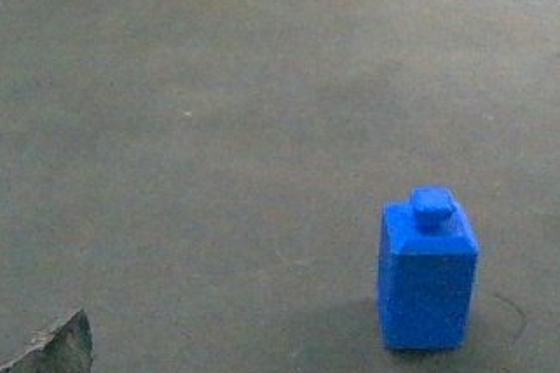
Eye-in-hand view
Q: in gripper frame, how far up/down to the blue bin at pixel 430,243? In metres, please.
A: The gripper's vertical error to the blue bin at pixel 430,243, expressed in its own frame, is 0.139 m down.
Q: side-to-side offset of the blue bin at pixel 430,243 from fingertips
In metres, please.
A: The lateral offset of the blue bin at pixel 430,243 from the gripper fingertips is 0.049 m right.
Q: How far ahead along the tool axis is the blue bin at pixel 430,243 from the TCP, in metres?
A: Ignoring sideways offset, the blue bin at pixel 430,243 is ahead of the fingertips along the approach axis by 0.225 m.
